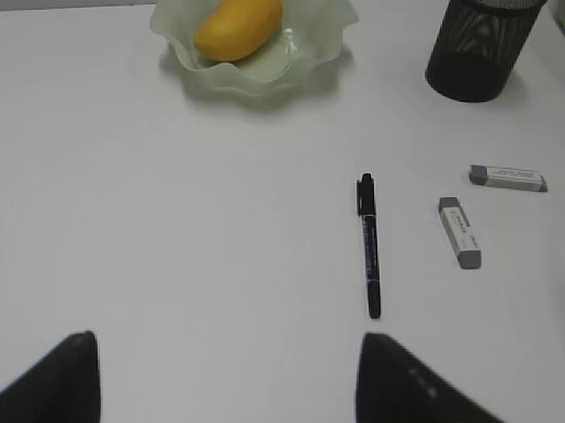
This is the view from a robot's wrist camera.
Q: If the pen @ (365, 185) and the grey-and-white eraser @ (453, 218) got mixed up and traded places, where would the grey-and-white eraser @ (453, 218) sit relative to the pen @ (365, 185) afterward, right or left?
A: left
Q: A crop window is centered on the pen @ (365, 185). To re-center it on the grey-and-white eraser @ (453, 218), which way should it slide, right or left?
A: right
